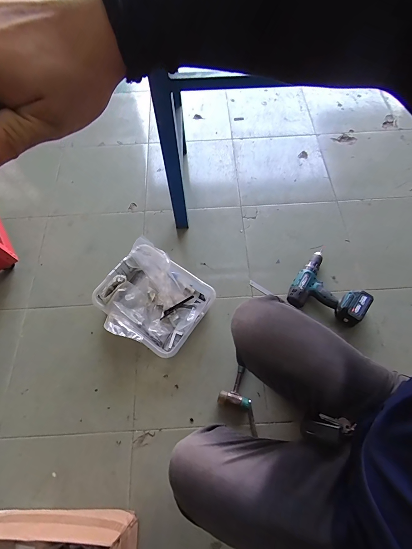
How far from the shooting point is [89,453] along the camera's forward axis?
821 mm

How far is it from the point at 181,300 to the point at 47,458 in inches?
23.89

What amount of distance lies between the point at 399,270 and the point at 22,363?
1.396 m

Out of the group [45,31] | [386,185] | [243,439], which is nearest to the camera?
[45,31]

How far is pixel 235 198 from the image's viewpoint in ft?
3.966

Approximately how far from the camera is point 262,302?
542 millimetres

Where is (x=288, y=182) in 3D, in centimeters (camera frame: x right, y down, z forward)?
(36.7, -40.7, 124.4)

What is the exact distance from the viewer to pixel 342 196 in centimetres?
126.9

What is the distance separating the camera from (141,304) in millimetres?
964

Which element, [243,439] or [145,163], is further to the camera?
[145,163]

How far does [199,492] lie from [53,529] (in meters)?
0.377

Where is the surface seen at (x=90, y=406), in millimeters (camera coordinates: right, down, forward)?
(-360, 409, 872)

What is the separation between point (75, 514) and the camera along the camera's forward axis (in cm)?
70.7

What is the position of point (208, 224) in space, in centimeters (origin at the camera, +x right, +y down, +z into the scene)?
(1.2, -20.6, 116.3)

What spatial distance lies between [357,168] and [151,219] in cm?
99.1

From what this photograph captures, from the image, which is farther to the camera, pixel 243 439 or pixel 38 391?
pixel 38 391

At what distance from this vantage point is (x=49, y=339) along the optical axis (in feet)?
3.187

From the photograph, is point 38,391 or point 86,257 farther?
point 86,257

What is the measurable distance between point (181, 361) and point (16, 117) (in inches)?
33.29

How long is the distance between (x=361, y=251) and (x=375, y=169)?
18.57 inches

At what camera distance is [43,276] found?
108.4 cm

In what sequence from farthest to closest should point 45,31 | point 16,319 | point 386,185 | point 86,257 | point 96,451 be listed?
point 386,185 → point 86,257 → point 16,319 → point 96,451 → point 45,31

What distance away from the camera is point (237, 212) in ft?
3.850
